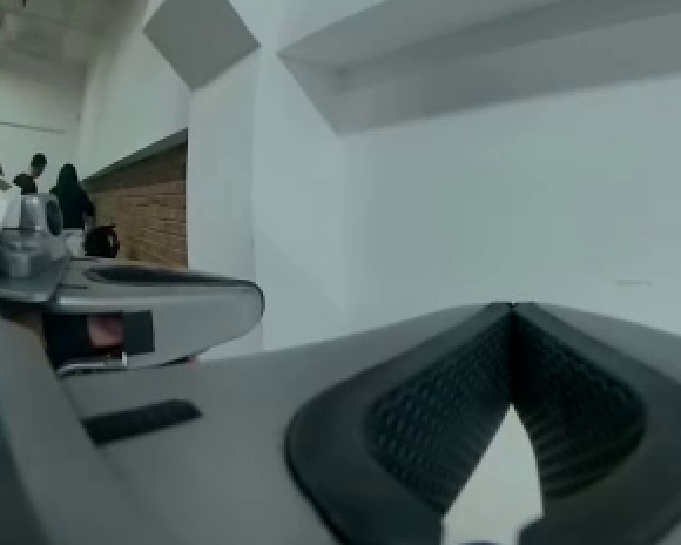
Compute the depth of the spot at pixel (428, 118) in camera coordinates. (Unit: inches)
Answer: 22.4 inches.
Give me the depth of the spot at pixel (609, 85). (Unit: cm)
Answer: 32.7 centimeters.
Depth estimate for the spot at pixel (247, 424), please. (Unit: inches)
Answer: 2.6 inches.
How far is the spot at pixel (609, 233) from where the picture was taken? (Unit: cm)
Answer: 38.8 centimeters.
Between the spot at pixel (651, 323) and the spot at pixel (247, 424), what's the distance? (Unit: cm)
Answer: 51.9 centimeters.
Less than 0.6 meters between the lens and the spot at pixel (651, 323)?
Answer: Yes.
